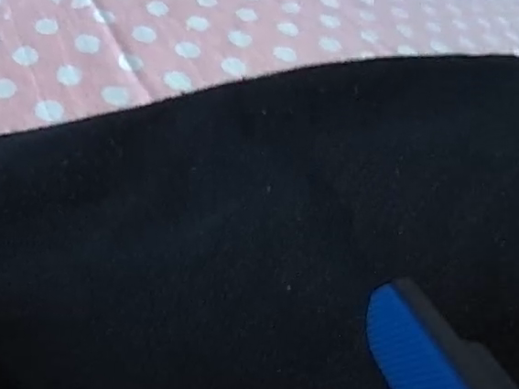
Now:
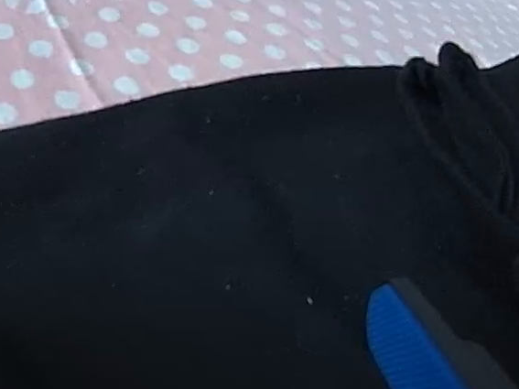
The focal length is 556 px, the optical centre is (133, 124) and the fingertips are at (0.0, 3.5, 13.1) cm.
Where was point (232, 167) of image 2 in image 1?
[288, 160]
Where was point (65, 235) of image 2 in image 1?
[114, 232]
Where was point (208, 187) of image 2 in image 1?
[264, 184]
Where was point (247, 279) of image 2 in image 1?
[305, 277]
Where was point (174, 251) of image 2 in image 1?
[229, 248]
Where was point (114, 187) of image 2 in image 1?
[166, 182]
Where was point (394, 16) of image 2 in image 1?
[446, 6]
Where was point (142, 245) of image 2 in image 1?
[195, 242]
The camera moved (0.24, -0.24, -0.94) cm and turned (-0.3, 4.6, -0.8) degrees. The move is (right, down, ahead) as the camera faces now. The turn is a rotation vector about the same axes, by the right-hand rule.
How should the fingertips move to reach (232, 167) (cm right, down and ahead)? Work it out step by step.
Match in image 1: (288, 160)
Lens distortion: too large to triangulate
Estimated depth ≈ 18.0 cm
Right of the camera = (x − centre x) × depth / focal length = (232 − 133) × 18.0 / 556 = 3.2 cm
Down from the camera = (y − centre y) × depth / focal length = (167 − 124) × 18.0 / 556 = 1.4 cm
From the fingertips = (right, down, depth) − fingertips = (3.2, 1.4, 18.0) − (0.0, 3.5, 13.1) = (3.2, -2.1, 4.9) cm
Would closing now pinch that exact spot? no
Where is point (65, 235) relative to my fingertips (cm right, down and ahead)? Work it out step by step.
Match in image 1: (114, 232)
Lens distortion: small
With the camera's turn undone = (114, 232) rotated by (0.3, -4.6, 0.8) degrees = (68, 229)
Disparity in y = 229 − 235 = -6 px, too small to triangulate
Estimated depth ≈ 15.1 cm
Right of the camera = (x − centre x) × depth / focal length = (65 − 133) × 15.1 / 556 = -1.8 cm
Down from the camera = (y − centre y) × depth / focal length = (235 − 124) × 15.1 / 556 = 3.0 cm
From the fingertips = (right, down, depth) − fingertips = (-1.8, 3.0, 15.1) − (0.0, 3.5, 13.1) = (-1.8, -0.5, 2.0) cm
Would closing now pinch that exact spot? no
